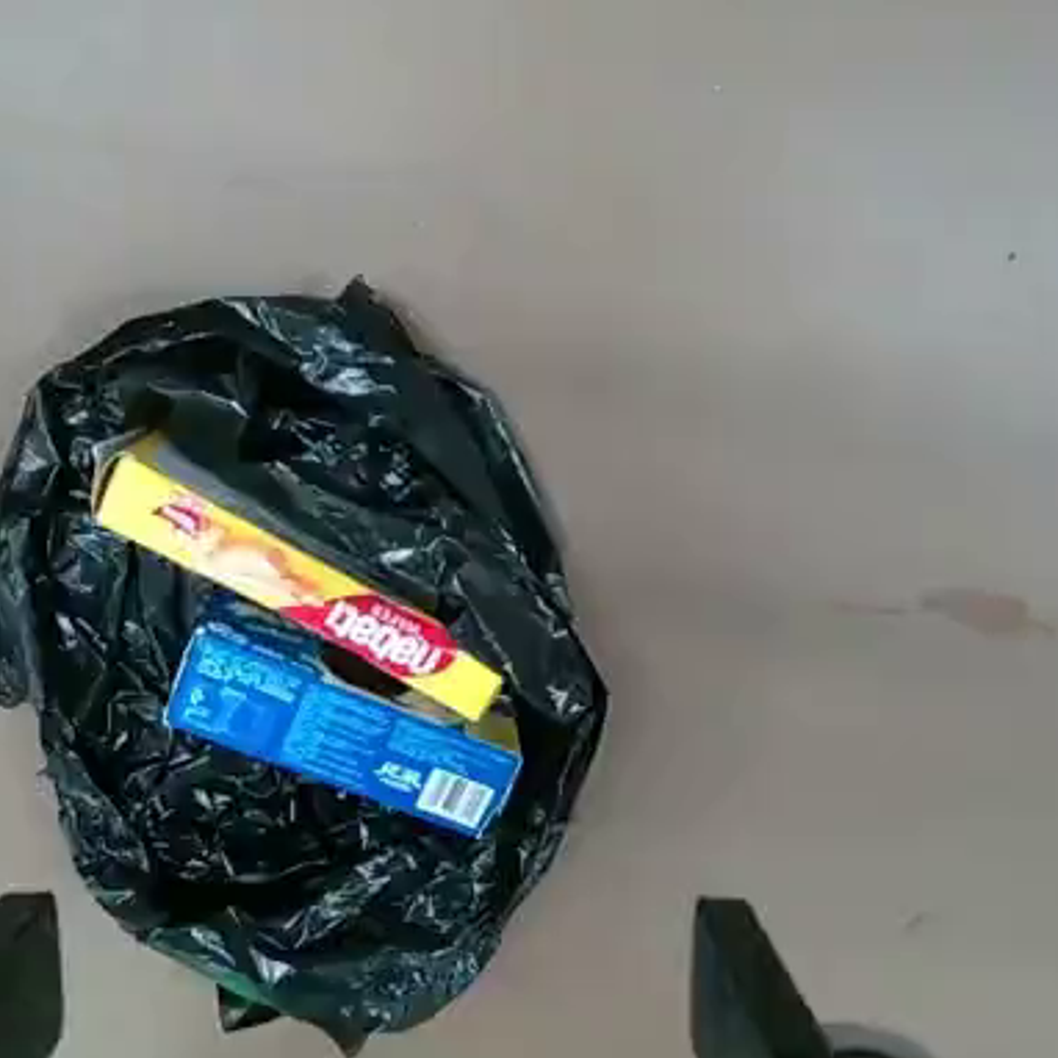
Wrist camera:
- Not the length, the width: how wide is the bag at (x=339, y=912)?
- 361 millimeters
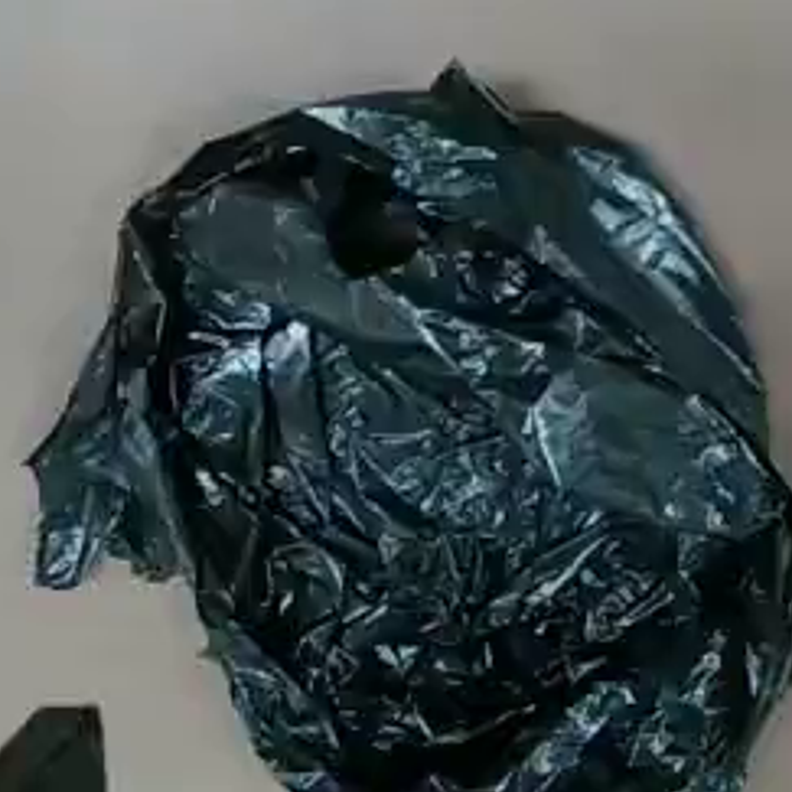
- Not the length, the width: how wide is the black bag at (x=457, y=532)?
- 371 millimeters
